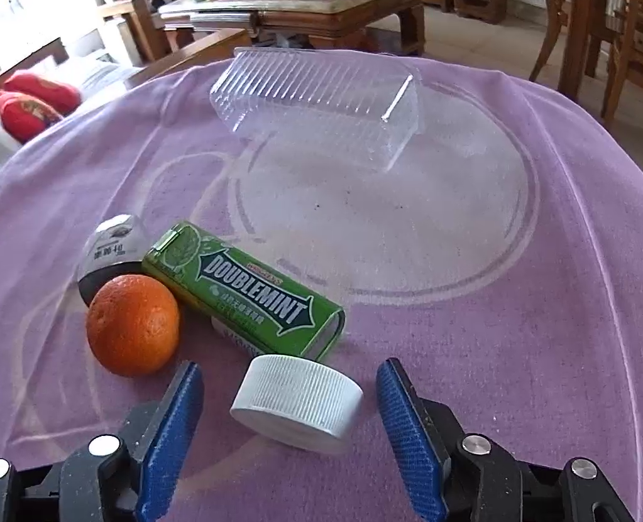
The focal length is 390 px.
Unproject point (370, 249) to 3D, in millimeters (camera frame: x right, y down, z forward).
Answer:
(20, -5, 162)

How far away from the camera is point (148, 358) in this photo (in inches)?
4.85

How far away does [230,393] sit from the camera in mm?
130

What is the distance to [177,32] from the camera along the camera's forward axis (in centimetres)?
192.4

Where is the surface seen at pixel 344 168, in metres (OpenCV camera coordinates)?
(0.012, -0.047, 0.193)

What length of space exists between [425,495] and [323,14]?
62.69 inches

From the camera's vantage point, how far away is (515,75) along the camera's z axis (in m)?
1.67

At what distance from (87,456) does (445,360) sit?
112 millimetres

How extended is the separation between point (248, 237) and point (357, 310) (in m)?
0.06

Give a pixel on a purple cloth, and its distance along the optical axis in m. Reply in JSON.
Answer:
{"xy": [503, 360], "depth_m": 0.124}

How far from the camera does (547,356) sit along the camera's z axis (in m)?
0.12

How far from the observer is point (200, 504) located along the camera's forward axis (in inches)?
4.16

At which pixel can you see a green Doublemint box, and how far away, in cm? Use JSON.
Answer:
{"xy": [246, 298], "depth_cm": 13.2}

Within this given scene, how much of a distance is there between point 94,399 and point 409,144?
0.641ft

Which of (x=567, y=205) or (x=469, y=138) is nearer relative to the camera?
(x=567, y=205)

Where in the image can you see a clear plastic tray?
[320,114]

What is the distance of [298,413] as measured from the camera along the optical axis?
0.313 feet

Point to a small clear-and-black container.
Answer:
(113, 253)

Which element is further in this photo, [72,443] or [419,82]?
[419,82]

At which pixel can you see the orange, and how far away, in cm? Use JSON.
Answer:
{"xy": [134, 323], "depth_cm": 12.0}

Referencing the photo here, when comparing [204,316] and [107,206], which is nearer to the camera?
[204,316]

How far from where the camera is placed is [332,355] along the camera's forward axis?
5.32 inches

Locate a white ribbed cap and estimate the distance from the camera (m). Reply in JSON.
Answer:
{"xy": [296, 402], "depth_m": 0.097}
